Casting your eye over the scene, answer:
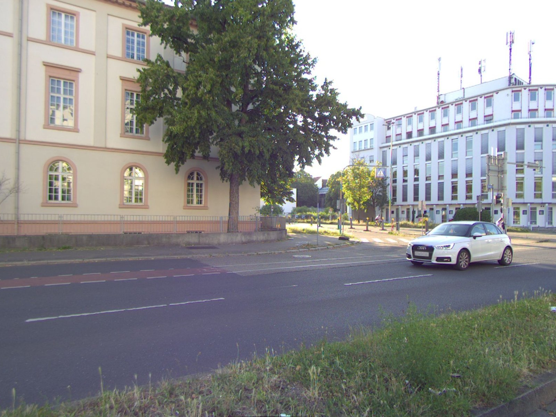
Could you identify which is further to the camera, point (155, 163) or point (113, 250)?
point (155, 163)

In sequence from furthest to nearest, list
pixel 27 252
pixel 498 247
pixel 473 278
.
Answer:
pixel 27 252, pixel 498 247, pixel 473 278

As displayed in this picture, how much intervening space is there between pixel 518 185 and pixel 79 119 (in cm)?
6375

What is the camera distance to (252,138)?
52.5 feet

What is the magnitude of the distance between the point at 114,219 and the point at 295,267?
12702mm

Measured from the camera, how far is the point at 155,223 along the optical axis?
772 inches

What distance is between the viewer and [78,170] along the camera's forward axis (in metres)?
17.7

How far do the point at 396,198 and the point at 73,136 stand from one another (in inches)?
2443

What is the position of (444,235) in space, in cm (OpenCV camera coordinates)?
(523, 82, 1083)

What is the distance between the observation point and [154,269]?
30.8 ft

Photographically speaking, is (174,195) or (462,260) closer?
(462,260)

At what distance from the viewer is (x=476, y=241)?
34.8ft

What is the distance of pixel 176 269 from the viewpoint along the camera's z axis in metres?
9.34

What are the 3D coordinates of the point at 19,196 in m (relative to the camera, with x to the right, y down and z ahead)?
(-12.57, -0.58, 16.46)

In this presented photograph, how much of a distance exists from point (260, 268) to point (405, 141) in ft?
214

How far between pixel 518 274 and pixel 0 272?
13.4 m

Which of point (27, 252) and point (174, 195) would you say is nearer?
point (27, 252)

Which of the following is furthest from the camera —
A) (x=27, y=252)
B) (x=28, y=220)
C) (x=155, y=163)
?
(x=155, y=163)

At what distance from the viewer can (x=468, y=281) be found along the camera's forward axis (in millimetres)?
7842

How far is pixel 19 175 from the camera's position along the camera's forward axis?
1645cm

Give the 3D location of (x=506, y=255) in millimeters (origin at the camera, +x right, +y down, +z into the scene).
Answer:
(7710, 1542, 11654)

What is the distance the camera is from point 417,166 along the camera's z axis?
2589 inches

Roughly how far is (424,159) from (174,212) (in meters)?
56.5
